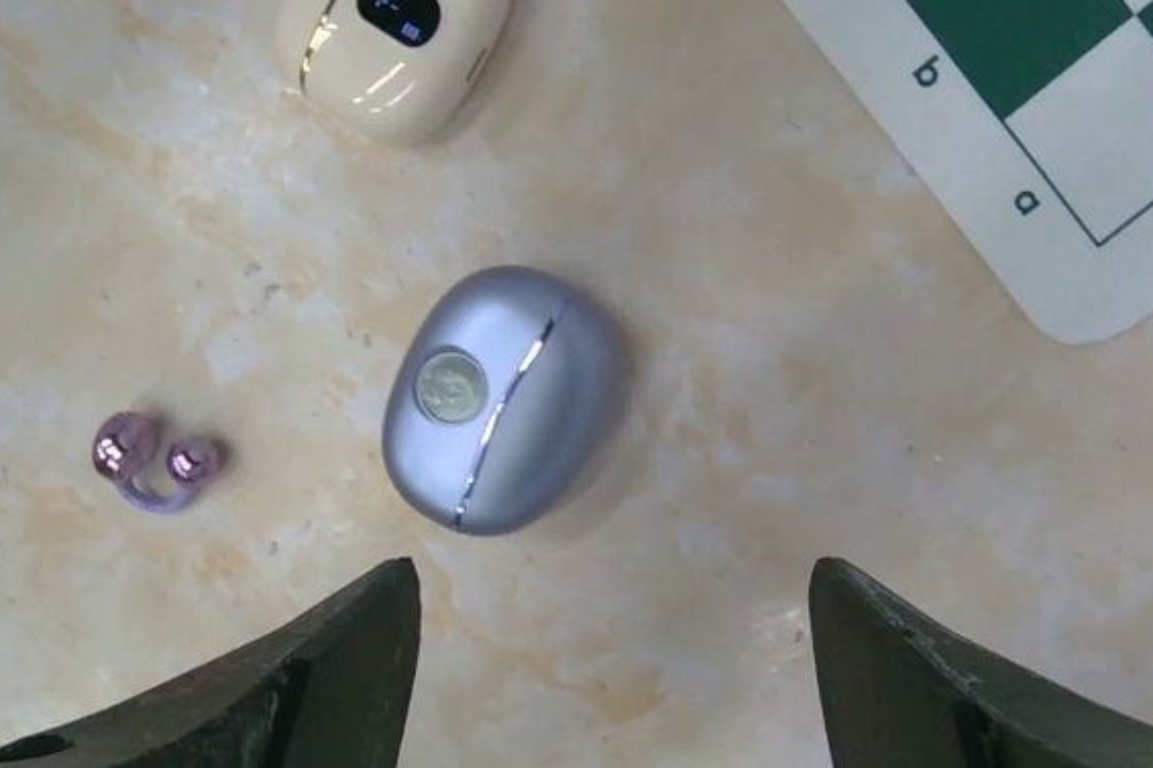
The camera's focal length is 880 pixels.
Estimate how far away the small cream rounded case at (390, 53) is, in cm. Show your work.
Real size ≈ 4.7 cm
Edges: (278, 53), (489, 53)
Apparent size = 489 - 278 = 211 px
Distance = focal length · real size / apparent size = 880 · 4.7 / 211 = 19.6 cm
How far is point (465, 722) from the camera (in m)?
0.23
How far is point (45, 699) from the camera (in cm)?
24.3
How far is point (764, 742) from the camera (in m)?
0.23
